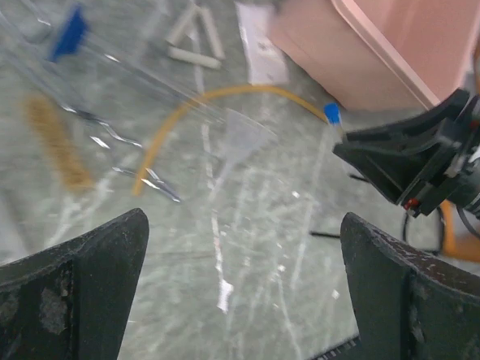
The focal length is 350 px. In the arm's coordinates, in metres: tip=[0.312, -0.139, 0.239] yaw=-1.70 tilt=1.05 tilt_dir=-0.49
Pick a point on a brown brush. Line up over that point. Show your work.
Brown brush: pixel (41, 112)
Where the gripper would land: (127, 202)
Error right in the image ≈ -0.076 m
Error up in the image ≈ 0.078 m
Image right, in the arm's axes = (cos(yaw), sin(yaw)) = (cos(-1.70), sin(-1.70)) = (-0.129, -0.992)
Image up, in the arm's axes = (-sin(yaw), cos(yaw)) = (0.992, -0.129)
Move = error right × image right + error up × image up = -0.076 × (-0.129, -0.992) + 0.078 × (0.992, -0.129) = (0.087, 0.065) m
New position = tip + move = (0.312, -0.139) + (0.087, 0.065) = (0.399, -0.074) m
Length of the move = √(0.087² + 0.065²) = 0.109 m
Lined up to begin with (within 0.02 m)? 0.109 ≥ 0.02, so no
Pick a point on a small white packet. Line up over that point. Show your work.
Small white packet: pixel (269, 73)
Where the gripper would land: (127, 202)
Error right in the image ≈ 0.161 m
Error up in the image ≈ 0.158 m
Image right, in the arm's axes = (cos(yaw), sin(yaw)) = (cos(-1.70), sin(-1.70)) = (-0.129, -0.992)
Image up, in the arm's axes = (-sin(yaw), cos(yaw)) = (0.992, -0.129)
Move = error right × image right + error up × image up = 0.161 × (-0.129, -0.992) + 0.158 × (0.992, -0.129) = (0.136, -0.180) m
New position = tip + move = (0.312, -0.139) + (0.136, -0.180) = (0.448, -0.319) m
Length of the move = √(0.136² + (-0.180)²) = 0.226 m
Lined up to begin with (within 0.02 m)? 0.226 ≥ 0.02, so no
